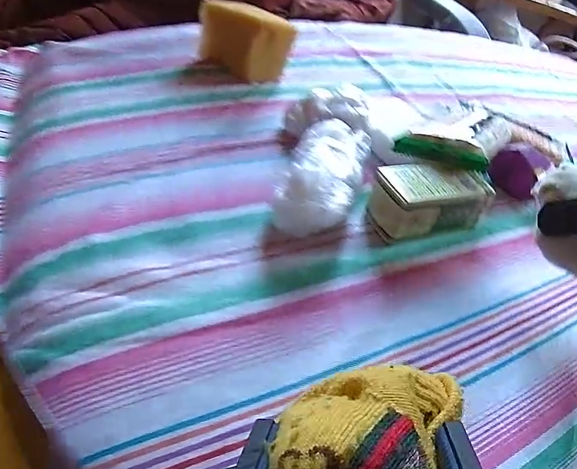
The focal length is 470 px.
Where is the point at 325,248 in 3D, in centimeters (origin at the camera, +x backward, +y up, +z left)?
(-24.6, -0.7, -2.0)

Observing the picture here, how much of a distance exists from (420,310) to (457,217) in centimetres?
7.2

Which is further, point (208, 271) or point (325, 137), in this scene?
point (325, 137)

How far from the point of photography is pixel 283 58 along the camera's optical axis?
0.364 meters

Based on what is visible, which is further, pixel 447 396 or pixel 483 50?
pixel 483 50

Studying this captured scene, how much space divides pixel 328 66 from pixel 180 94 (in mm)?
148

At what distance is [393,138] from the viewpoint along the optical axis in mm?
307

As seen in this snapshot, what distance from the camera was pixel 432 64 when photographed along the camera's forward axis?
1.549ft

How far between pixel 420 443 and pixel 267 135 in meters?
0.255

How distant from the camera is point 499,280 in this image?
25.1cm

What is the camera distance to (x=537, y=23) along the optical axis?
3.850ft

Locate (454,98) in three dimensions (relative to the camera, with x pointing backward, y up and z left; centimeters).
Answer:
(-42.2, 13.6, -15.5)

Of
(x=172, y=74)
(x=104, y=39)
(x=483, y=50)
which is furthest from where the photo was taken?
(x=483, y=50)

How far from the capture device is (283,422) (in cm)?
10.0

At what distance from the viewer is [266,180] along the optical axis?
0.280m

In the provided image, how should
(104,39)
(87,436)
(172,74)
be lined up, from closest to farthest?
(87,436) → (172,74) → (104,39)

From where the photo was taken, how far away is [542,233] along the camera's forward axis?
0.715ft

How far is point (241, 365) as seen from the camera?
188 millimetres

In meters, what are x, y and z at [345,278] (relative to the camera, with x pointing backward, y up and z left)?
(-0.233, -0.022, -0.029)

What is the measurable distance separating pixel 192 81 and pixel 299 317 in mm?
232

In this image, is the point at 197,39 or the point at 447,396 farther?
the point at 197,39

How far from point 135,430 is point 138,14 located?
49.0 cm

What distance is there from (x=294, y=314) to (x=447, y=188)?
0.379 feet
